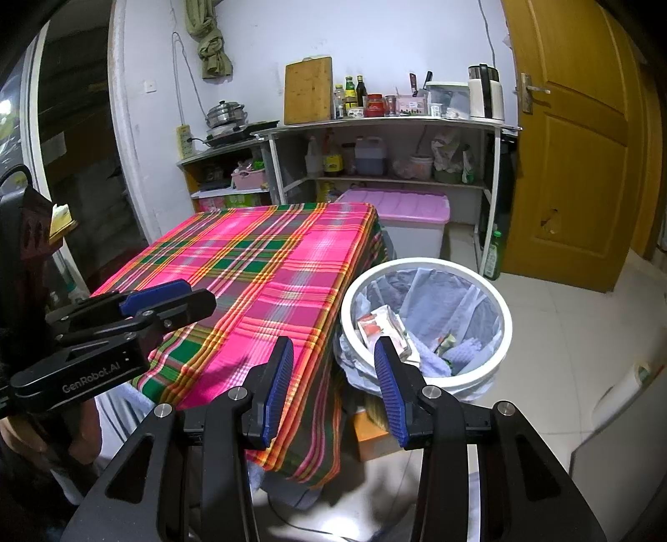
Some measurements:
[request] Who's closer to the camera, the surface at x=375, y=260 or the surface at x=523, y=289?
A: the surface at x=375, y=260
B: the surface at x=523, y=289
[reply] A
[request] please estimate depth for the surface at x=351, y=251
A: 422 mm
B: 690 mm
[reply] A
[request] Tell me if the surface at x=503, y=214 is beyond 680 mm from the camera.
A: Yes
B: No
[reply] A
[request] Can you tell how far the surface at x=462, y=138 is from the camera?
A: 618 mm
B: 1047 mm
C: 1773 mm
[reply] B
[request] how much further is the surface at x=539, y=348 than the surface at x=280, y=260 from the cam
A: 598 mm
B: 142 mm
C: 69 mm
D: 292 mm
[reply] D
